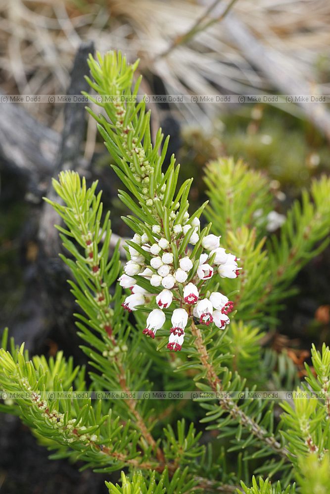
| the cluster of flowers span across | 2.1 cm |
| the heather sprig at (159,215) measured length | 4.8 cm |
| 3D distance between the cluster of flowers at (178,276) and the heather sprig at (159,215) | 1.0 cm |
